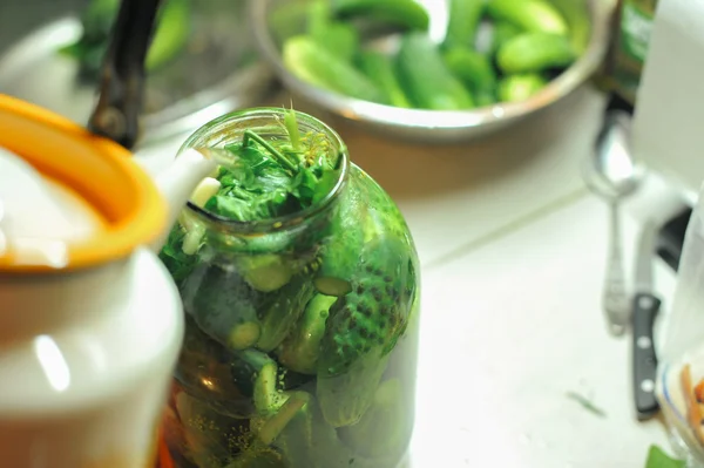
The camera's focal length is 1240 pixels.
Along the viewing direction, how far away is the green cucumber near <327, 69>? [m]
It's 0.935 metres away.
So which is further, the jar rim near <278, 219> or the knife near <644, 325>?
Farther: the knife
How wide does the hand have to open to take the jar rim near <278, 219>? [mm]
Around 82 millimetres, I'd say.
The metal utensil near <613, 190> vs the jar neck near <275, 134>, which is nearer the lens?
Closer: the jar neck
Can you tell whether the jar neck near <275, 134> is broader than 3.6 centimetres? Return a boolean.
True
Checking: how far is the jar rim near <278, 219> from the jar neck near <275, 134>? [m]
About 0.088 metres apart.
